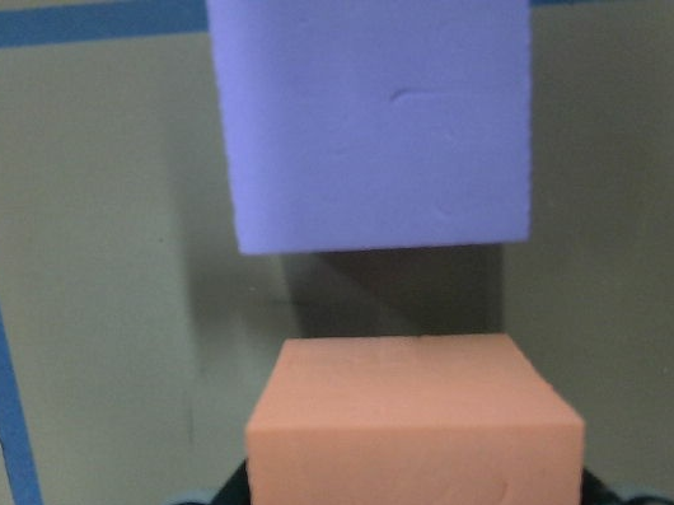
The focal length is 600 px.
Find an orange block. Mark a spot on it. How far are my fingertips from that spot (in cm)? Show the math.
Where the fingertips would meet: pixel (402, 448), depth ≈ 15.9 cm
Orange block: pixel (416, 461), depth ≈ 11.2 cm
Forward = object depth - fingertip depth = 11.2 - 15.9 = -4.7 cm
Right of the fingertips ≈ -0.1 cm
Down from the fingertips ≈ -0.9 cm
Distance = √(forward² + right² + down²) = √((-4.7)² + (-0.1)² + (-0.9)²) = 4.8 cm
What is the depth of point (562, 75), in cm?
17.3
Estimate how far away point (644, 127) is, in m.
0.177
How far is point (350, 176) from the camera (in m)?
0.118
